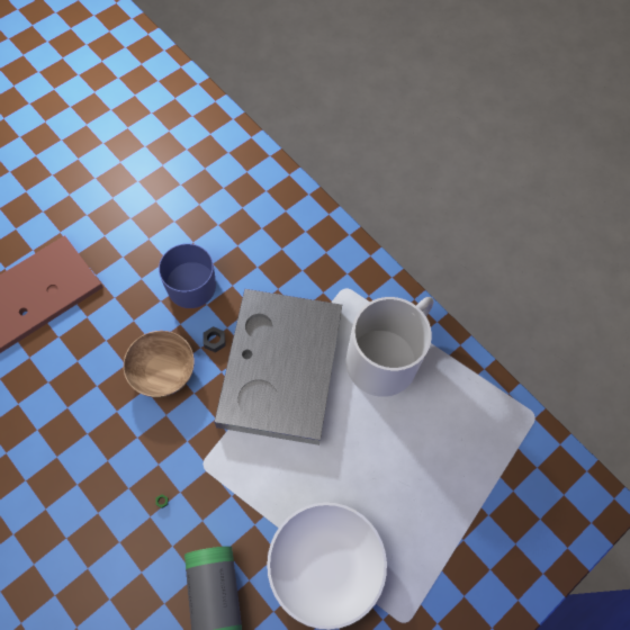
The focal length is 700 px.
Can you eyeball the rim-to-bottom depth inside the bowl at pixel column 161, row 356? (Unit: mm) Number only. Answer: 30
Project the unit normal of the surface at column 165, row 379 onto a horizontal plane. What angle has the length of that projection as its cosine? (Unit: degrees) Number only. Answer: 89
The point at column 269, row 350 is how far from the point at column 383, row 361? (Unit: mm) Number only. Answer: 139
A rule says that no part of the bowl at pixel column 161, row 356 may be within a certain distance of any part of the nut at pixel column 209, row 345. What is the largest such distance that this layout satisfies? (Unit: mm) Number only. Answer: 20
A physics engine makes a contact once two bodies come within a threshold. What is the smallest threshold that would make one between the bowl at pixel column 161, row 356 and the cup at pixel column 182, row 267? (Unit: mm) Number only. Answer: 44
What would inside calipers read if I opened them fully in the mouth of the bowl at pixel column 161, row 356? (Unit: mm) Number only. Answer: 79
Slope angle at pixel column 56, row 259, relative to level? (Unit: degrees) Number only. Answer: 0
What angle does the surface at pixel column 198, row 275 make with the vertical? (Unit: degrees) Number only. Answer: 90
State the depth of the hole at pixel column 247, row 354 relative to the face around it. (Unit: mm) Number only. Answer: 16
